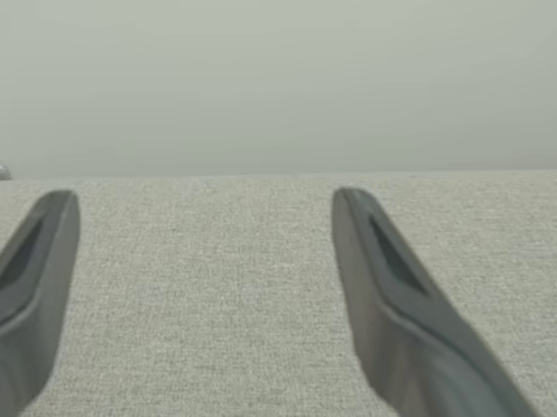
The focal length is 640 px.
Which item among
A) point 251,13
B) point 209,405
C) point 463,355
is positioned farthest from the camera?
point 251,13

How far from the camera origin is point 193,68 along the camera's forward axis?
68.9cm

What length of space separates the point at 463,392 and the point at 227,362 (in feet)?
0.830

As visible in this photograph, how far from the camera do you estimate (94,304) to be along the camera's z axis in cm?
34.8

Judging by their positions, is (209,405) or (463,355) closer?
(463,355)

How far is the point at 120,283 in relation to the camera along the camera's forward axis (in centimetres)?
36.4

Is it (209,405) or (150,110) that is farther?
(150,110)

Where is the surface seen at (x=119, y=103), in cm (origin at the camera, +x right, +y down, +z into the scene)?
(-18.3, -12.1, 71.0)

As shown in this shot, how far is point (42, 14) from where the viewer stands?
0.648m

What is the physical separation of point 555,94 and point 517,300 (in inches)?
17.19

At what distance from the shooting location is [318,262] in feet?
1.262

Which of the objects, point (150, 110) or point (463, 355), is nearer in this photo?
point (463, 355)

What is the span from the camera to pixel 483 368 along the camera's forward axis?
0.077 m

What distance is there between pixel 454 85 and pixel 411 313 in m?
0.667

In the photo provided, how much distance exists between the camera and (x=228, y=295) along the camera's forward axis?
14.08 inches

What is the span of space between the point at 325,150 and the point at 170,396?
0.491 m

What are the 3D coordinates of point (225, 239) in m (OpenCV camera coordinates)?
(-0.035, 0.019, 0.406)

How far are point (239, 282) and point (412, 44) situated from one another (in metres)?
0.414

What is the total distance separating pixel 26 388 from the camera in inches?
3.08

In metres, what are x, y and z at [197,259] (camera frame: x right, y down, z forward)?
(-0.049, 0.031, 0.385)

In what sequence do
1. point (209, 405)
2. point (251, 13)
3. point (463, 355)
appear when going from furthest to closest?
point (251, 13) > point (209, 405) > point (463, 355)

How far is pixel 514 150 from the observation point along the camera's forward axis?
29.86 inches

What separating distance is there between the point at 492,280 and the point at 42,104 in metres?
0.541
